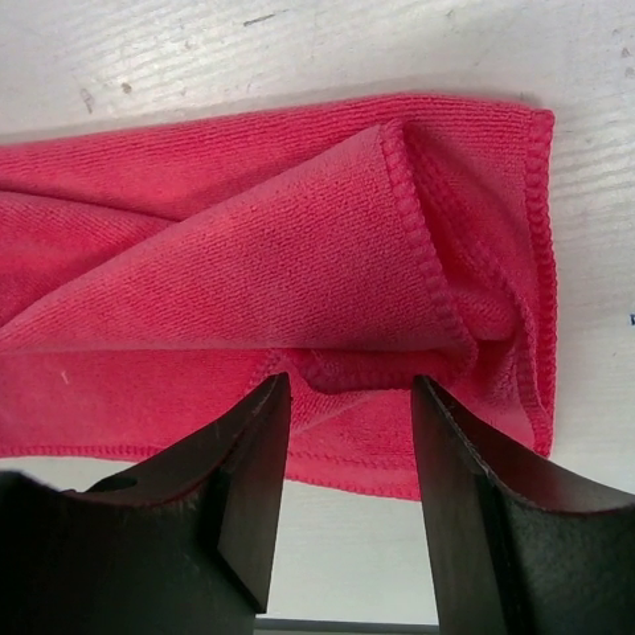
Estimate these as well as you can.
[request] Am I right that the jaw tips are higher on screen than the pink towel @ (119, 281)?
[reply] No.
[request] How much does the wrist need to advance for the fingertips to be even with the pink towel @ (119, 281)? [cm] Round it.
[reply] Around 2 centimeters forward.
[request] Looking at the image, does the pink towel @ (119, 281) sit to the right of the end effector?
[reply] no
